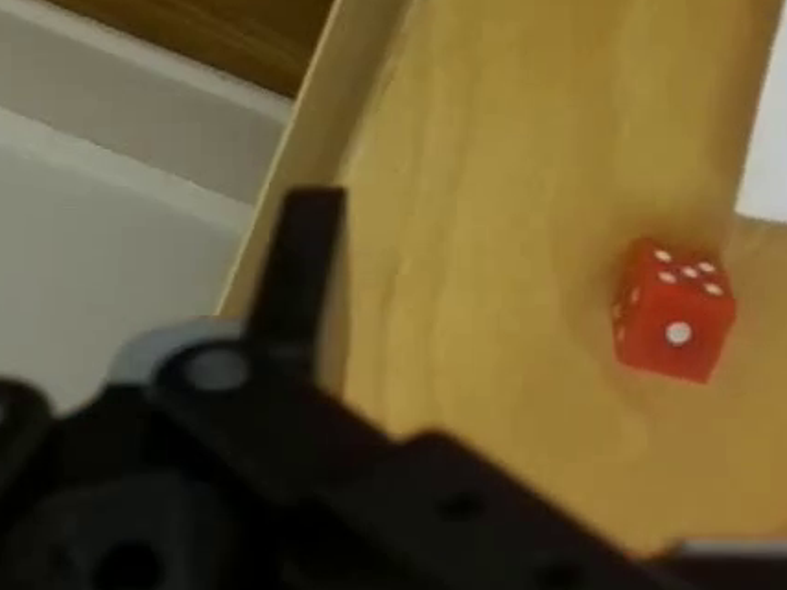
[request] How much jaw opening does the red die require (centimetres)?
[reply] 1.9
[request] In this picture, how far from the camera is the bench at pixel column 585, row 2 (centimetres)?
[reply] 20.6
